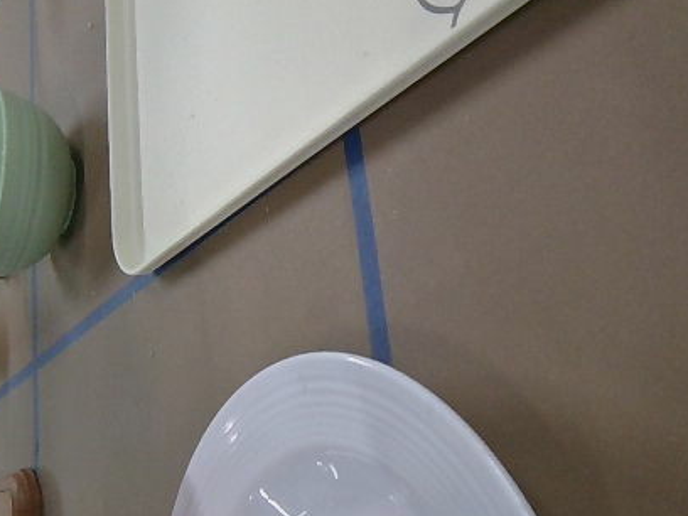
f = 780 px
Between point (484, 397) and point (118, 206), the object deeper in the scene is point (118, 206).
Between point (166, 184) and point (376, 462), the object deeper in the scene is point (166, 184).
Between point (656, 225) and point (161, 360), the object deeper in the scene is point (161, 360).
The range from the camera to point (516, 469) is 8.7 inches.
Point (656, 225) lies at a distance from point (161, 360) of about 11.6 inches.
